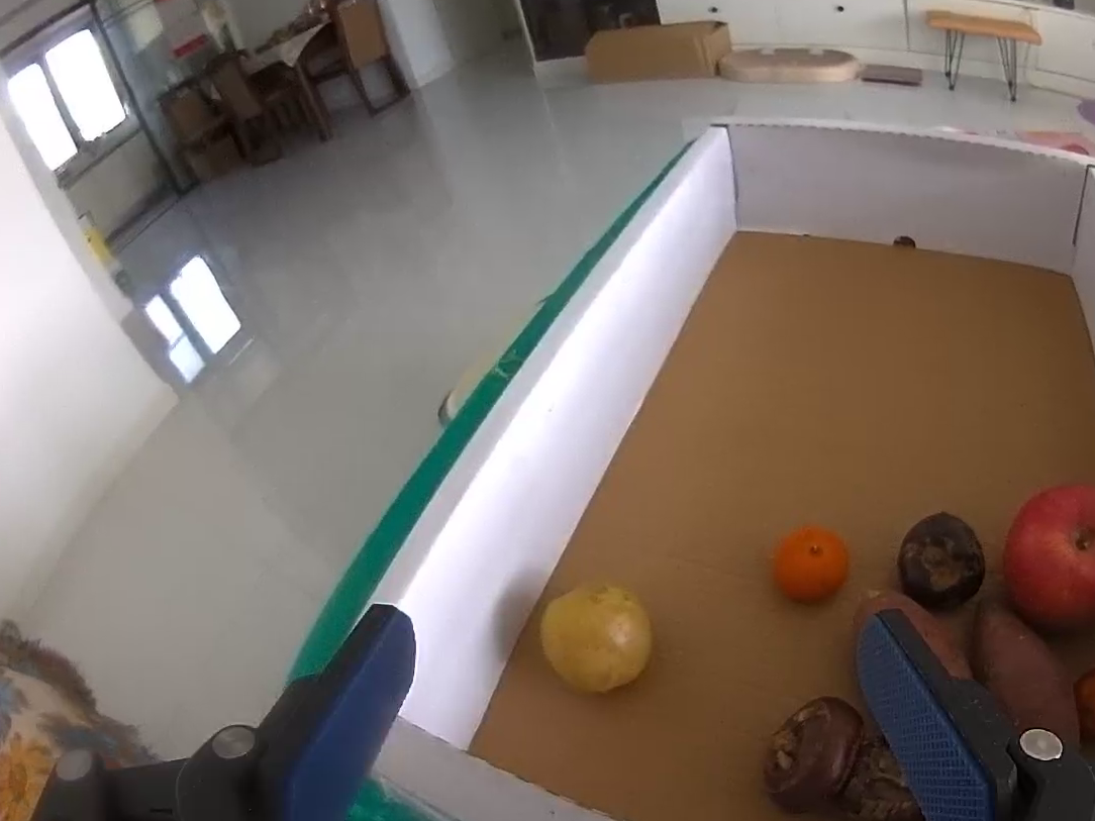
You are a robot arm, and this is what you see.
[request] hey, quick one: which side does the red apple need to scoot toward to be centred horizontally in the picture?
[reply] left
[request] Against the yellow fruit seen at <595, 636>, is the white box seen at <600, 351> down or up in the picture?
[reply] up
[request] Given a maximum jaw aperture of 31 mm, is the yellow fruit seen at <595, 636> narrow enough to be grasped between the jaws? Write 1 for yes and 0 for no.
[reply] 0
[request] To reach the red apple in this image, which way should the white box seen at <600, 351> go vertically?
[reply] down
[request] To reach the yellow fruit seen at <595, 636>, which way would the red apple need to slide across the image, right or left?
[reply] left
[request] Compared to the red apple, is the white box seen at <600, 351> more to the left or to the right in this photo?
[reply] left
